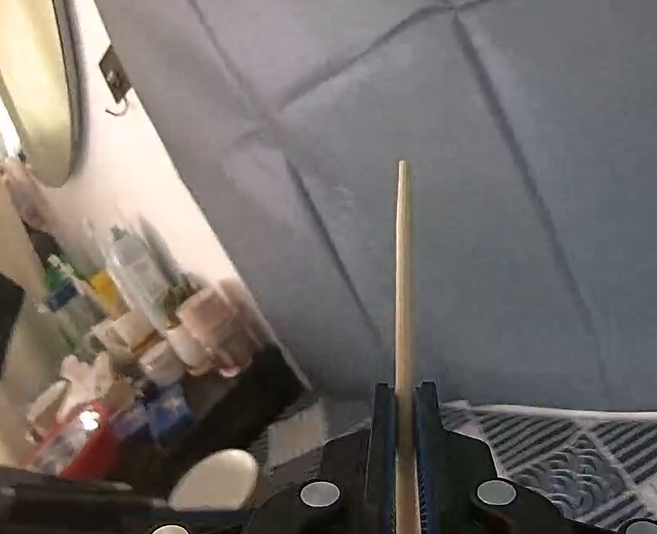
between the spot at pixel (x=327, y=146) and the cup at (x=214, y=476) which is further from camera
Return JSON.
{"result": "cup at (x=214, y=476)"}
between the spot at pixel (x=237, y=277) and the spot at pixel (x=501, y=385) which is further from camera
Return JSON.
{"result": "spot at pixel (x=237, y=277)"}
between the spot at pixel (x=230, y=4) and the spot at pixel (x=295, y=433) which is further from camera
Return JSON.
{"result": "spot at pixel (x=295, y=433)"}
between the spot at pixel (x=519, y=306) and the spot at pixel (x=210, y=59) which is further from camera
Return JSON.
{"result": "spot at pixel (x=210, y=59)"}
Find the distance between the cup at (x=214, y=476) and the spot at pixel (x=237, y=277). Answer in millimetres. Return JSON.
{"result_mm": 237}
